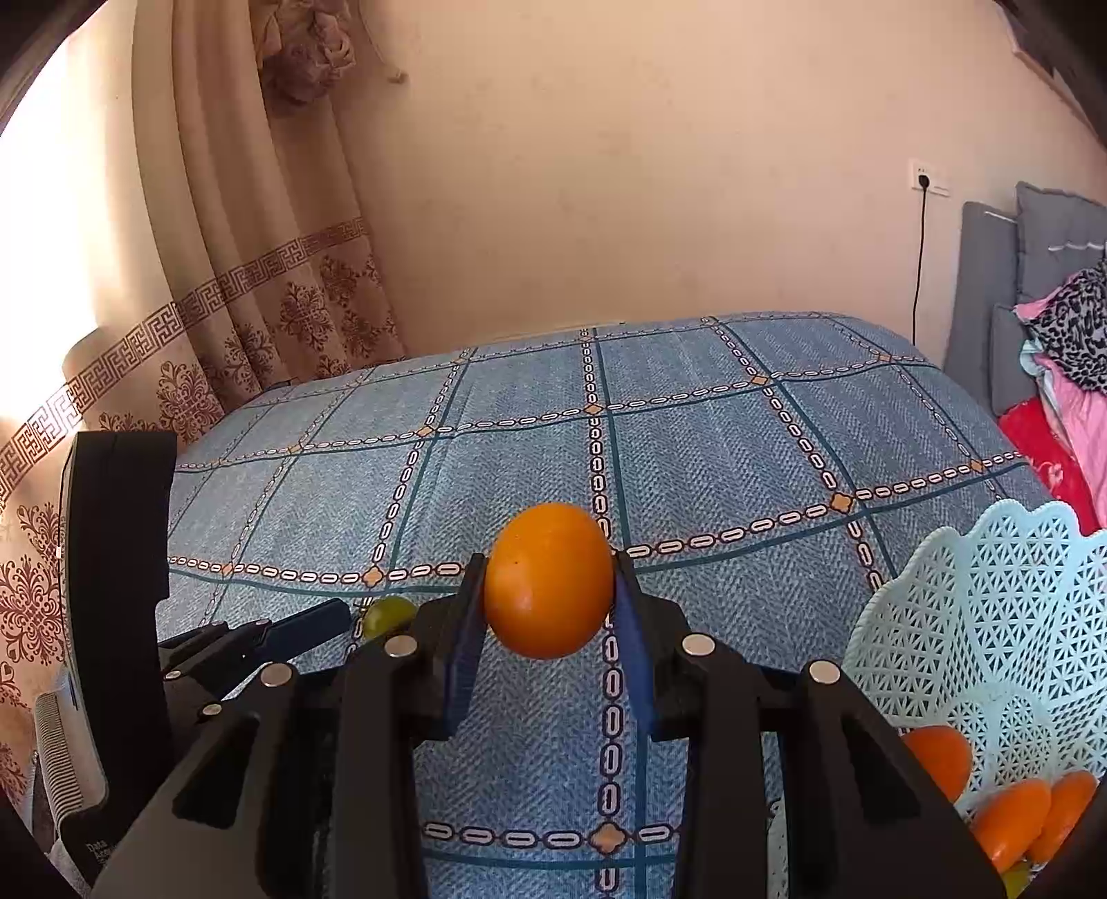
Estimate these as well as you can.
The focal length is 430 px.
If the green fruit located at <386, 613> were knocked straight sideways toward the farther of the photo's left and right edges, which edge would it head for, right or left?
right
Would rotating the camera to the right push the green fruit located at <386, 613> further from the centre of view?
yes
